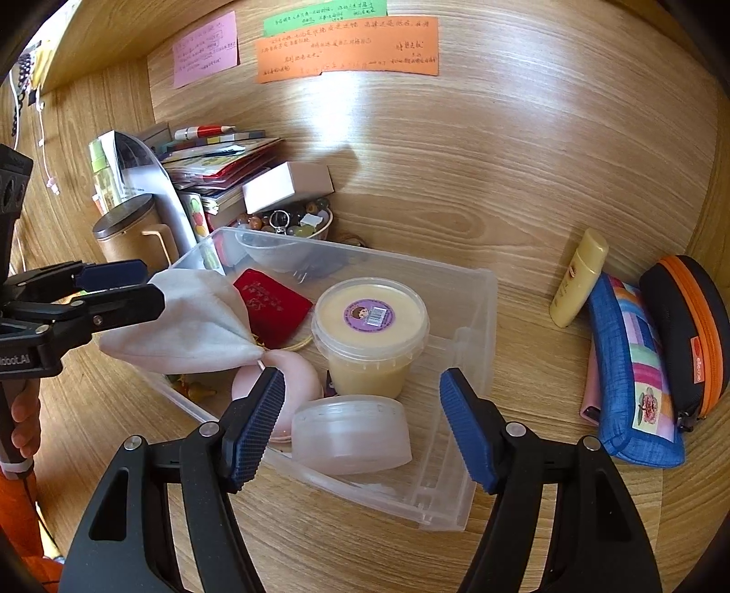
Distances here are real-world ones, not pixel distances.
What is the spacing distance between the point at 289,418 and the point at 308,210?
21.9 centimetres

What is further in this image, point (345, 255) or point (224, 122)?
point (224, 122)

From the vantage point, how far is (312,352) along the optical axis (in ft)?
0.776

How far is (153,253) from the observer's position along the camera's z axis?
0.867 ft

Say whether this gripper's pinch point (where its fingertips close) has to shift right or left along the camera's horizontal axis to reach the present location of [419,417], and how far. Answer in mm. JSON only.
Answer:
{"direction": "right", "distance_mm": 42}

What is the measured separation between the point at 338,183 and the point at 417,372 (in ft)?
0.738

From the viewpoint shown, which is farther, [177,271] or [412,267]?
[412,267]

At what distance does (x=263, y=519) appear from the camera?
136 millimetres

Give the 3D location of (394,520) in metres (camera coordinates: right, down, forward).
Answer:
(0.022, 0.135, 0.138)

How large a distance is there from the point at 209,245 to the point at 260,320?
0.098 metres

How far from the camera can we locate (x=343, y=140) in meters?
0.270

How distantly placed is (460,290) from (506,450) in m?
0.150

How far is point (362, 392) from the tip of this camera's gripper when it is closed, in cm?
3.8

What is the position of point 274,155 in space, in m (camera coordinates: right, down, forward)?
(-0.105, -0.183, 0.302)

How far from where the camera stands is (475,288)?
19.6 centimetres

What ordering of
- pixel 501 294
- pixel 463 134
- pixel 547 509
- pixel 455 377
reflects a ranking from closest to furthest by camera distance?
pixel 455 377 → pixel 547 509 → pixel 463 134 → pixel 501 294

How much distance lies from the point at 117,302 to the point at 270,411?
9.2 centimetres

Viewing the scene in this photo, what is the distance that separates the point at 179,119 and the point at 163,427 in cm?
44.3

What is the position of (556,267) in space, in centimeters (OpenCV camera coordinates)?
(21.6, -4.0, 25.5)

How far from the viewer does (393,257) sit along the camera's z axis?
0.673 ft

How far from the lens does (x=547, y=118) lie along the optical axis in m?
0.170

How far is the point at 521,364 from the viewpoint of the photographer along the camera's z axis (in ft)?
0.720

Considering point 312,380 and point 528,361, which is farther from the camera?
point 528,361

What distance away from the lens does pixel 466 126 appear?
212 millimetres

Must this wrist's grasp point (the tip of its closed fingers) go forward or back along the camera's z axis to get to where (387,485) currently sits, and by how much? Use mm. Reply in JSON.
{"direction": "forward", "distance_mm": 27}

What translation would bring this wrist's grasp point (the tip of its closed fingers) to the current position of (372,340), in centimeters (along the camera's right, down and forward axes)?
(0.5, -1.7, 2.1)

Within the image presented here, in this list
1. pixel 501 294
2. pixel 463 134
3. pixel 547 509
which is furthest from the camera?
pixel 501 294
